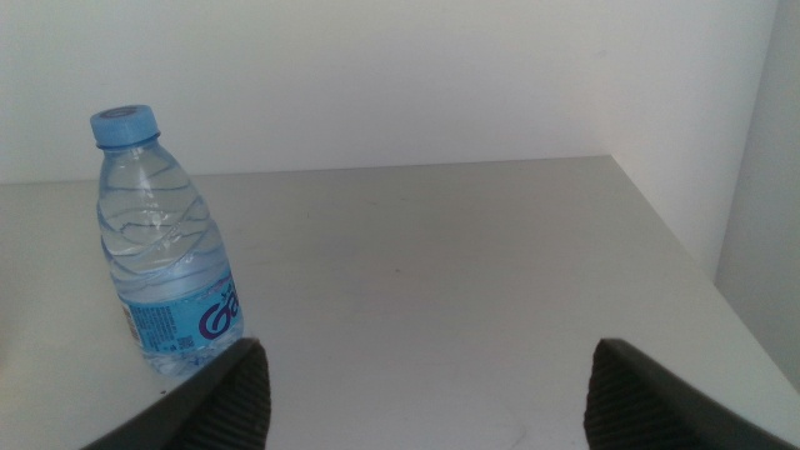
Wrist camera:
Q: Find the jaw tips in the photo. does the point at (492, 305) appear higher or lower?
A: higher
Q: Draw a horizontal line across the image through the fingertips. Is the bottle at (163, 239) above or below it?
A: above
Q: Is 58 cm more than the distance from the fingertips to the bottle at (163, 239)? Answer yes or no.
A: yes
